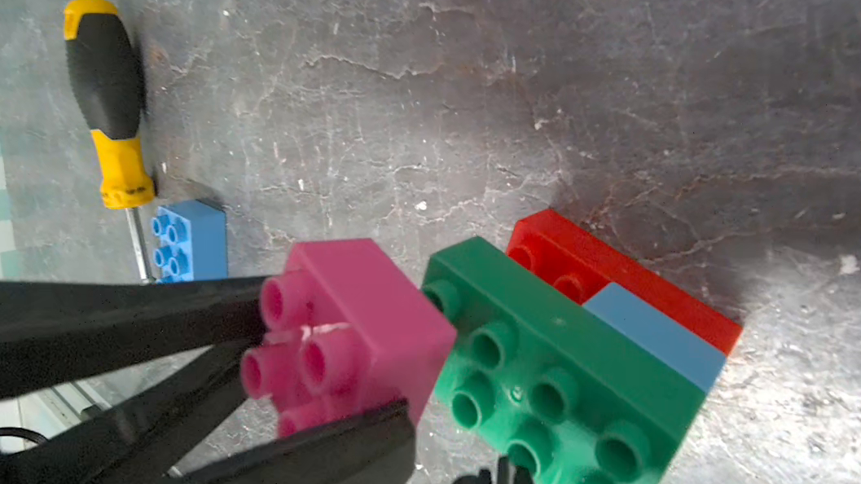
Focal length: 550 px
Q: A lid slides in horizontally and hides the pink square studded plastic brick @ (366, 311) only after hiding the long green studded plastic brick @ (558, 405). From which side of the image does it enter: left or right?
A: right
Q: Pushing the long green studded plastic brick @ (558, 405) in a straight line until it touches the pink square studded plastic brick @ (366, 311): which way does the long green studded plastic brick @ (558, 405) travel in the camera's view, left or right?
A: left
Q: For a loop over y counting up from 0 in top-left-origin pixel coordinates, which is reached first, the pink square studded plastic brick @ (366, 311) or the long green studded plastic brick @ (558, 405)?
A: the pink square studded plastic brick
